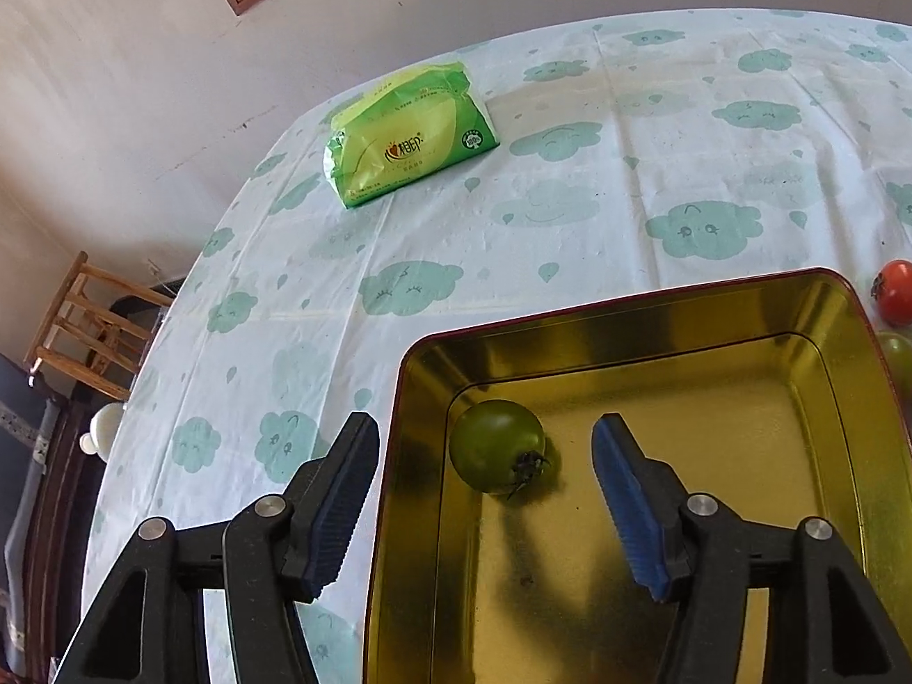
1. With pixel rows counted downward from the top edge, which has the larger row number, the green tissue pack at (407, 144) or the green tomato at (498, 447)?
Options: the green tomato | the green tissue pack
the green tomato
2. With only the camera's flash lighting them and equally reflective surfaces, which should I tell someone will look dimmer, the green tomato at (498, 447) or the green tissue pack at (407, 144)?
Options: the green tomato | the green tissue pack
the green tissue pack
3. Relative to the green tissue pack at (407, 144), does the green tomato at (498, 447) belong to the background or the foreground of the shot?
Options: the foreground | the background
the foreground
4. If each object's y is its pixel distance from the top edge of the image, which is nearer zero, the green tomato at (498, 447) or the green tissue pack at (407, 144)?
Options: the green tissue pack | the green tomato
the green tissue pack
